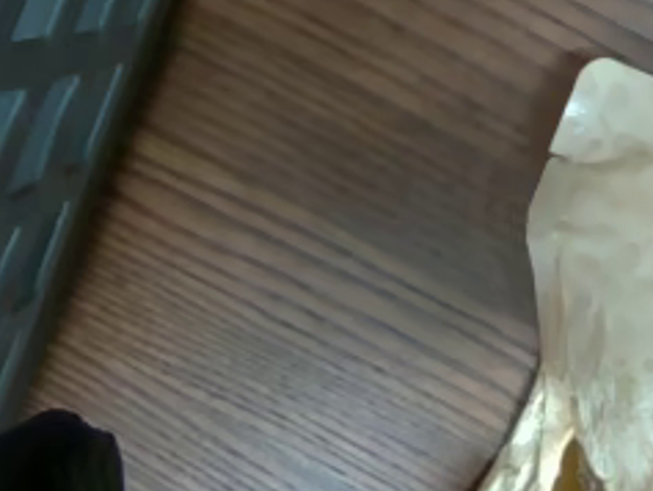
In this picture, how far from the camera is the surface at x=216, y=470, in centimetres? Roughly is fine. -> ~30 centimetres.
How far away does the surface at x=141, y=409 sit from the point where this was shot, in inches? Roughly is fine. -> ~12 inches.
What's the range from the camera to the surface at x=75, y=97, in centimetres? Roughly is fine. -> ~21 centimetres.
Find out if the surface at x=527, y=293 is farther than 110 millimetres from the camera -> Yes.
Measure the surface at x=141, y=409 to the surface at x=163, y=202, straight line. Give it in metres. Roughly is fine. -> ~0.07 metres.
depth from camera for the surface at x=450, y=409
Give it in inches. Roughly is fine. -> ~11 inches.
